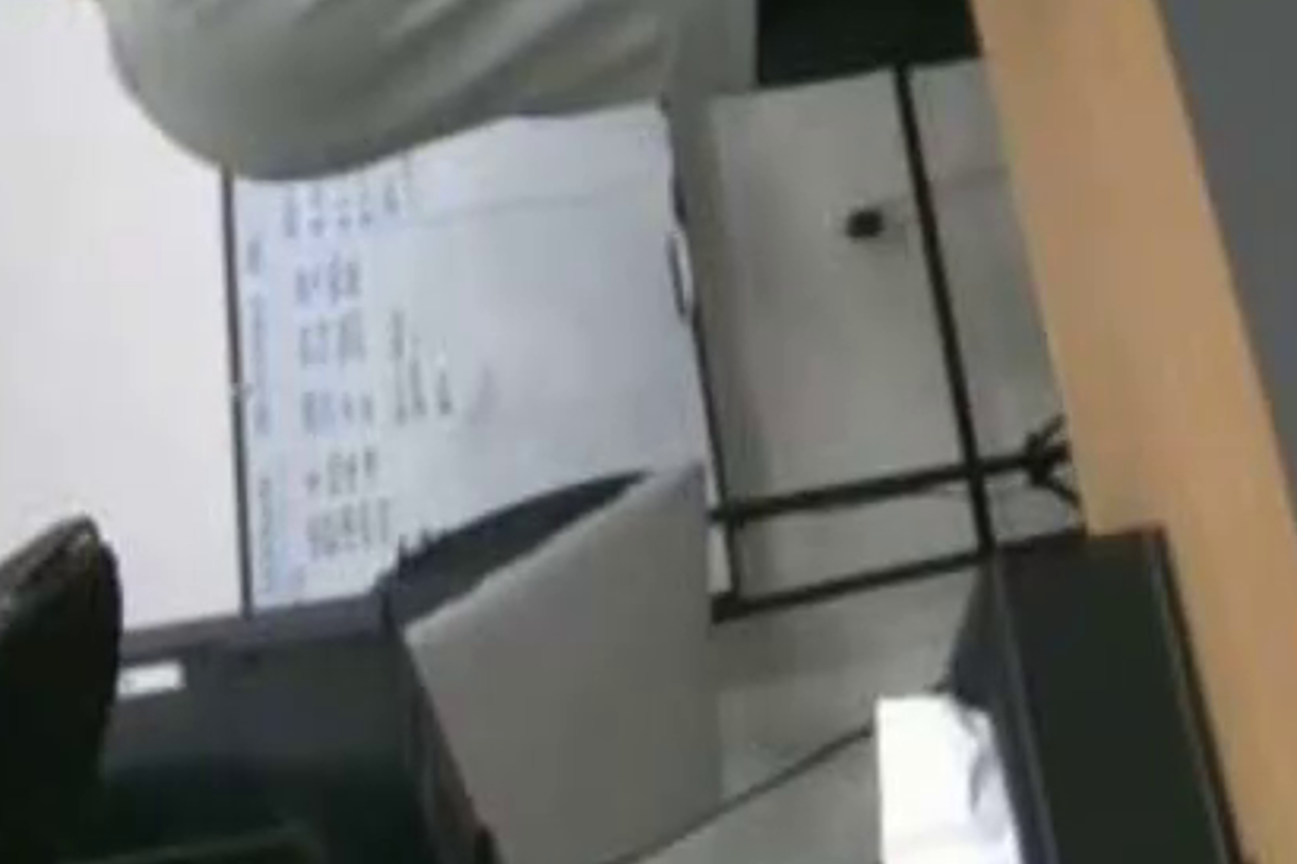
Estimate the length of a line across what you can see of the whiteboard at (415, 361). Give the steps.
Actual span ≈ 94.0 cm
Edges: (238, 387), (689, 323)
Apparent span = √((689 − 238)² + (387 − 323)²) = 456 px
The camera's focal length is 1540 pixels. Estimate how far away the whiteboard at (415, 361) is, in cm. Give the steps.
Distance from the camera = focal length × actual span ÷ apparent span = 1540 × 94.0 ÷ 456 = 317.5 cm
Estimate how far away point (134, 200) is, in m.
3.410
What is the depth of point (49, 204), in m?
3.405
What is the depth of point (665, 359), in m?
3.215
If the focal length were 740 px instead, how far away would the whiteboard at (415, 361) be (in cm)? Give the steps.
Distance from the camera = focal length × actual span ÷ apparent span = 740 × 94.0 ÷ 456 = 152.5 cm
